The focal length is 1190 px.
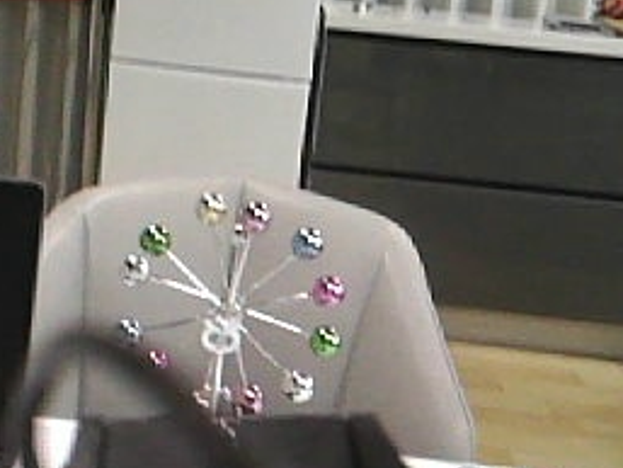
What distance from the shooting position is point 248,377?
0.90m

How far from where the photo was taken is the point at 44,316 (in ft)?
3.49

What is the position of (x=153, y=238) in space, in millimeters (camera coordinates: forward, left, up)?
(838, 111, -4)

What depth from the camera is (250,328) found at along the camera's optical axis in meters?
0.90

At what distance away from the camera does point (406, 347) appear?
1.05 metres

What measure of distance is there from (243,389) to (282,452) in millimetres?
790

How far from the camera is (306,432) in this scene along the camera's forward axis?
11.4cm

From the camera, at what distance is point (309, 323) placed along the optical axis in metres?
1.13

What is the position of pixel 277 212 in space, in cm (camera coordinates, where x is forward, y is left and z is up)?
(115.6, 3.3, 2.1)

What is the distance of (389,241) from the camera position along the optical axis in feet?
3.70

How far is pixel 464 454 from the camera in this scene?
99.6 centimetres

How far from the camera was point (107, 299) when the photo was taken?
1.11 meters

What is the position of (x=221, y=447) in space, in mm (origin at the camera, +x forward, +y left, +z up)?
(109, 8, -19)
